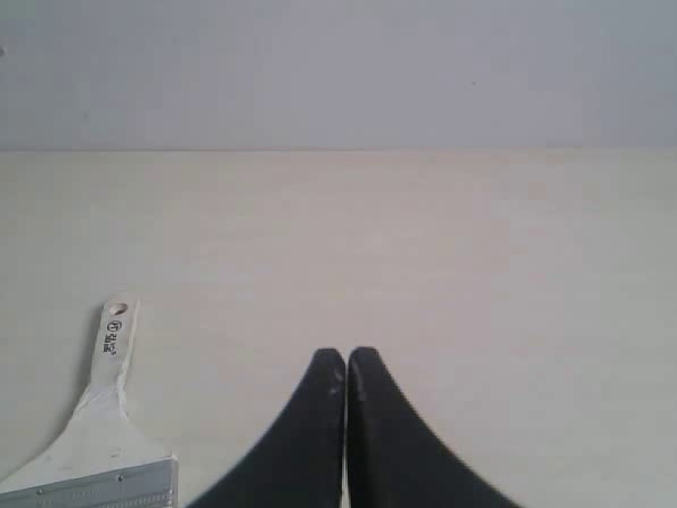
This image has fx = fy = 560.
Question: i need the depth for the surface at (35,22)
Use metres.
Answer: About 0.609 m.

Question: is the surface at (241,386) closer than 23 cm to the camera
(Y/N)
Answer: N.

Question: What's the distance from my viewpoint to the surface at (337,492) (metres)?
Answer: About 0.073 m.

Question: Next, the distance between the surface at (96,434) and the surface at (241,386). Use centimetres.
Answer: About 8.6 cm.

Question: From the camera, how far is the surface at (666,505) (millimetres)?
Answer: About 293 mm.

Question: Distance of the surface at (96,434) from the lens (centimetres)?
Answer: About 33.8 cm.

